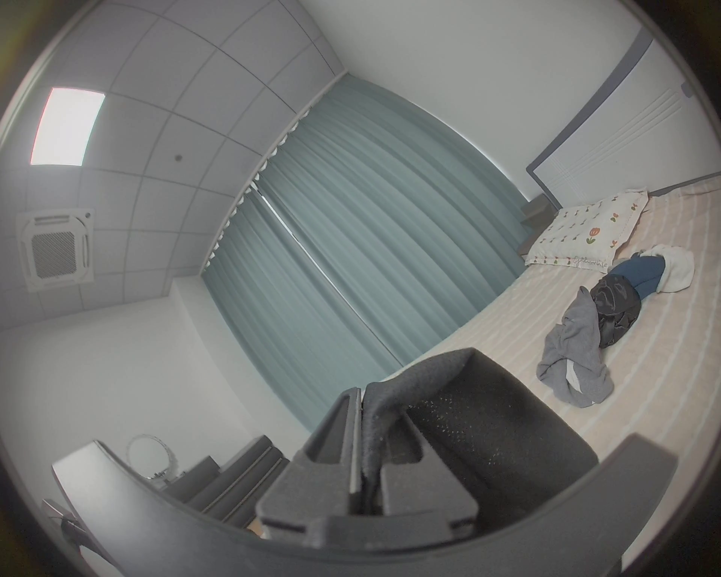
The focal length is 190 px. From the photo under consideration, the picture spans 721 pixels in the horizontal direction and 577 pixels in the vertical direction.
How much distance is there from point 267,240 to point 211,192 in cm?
88.2

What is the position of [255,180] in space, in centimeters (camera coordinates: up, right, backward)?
(127.6, -122.9, -192.5)

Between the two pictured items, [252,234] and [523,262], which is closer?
[523,262]

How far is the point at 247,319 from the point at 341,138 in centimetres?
227.1

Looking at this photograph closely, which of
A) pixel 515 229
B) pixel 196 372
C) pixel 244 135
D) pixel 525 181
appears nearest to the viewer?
pixel 525 181

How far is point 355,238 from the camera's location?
63.97 inches

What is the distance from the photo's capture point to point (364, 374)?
69.15 inches

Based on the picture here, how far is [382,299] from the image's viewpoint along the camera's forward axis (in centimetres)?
161.5

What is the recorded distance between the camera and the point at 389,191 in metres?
1.485

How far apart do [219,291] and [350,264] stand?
1995 mm

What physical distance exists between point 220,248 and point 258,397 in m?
1.976

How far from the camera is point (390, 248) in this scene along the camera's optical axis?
1.544m

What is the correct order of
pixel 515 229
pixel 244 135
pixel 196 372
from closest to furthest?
pixel 515 229 → pixel 244 135 → pixel 196 372

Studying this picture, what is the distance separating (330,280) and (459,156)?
60.36 inches

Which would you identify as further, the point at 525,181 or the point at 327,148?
the point at 327,148

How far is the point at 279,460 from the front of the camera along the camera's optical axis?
5.379 feet

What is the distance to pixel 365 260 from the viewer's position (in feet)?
5.314

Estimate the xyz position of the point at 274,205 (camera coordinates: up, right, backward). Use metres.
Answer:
(0.886, -0.907, -1.860)

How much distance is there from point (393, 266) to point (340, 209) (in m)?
0.691

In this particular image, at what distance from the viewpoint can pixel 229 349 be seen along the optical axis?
214.2 cm

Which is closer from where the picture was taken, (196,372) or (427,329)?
(427,329)

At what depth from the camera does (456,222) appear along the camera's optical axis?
1.357 metres

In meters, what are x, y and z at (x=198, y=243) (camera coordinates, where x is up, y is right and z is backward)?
(0.595, -2.091, -2.020)
